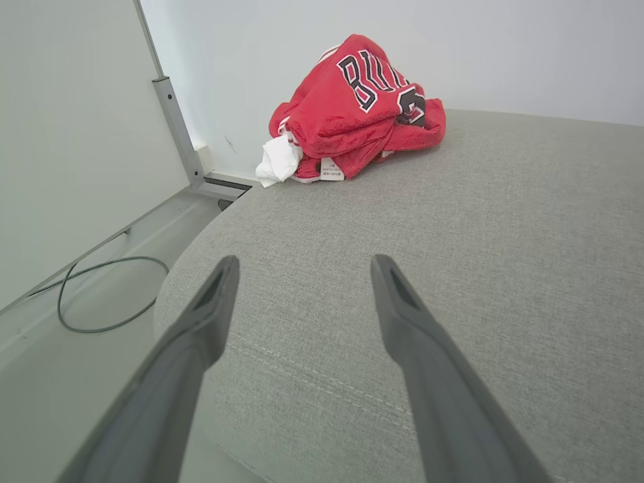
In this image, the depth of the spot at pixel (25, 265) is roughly 622 mm.
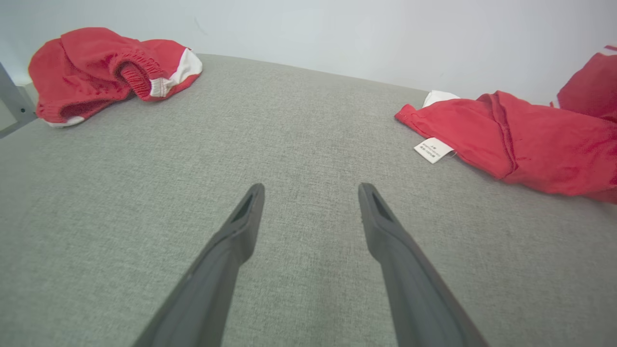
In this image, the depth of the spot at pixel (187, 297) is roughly 61 mm.
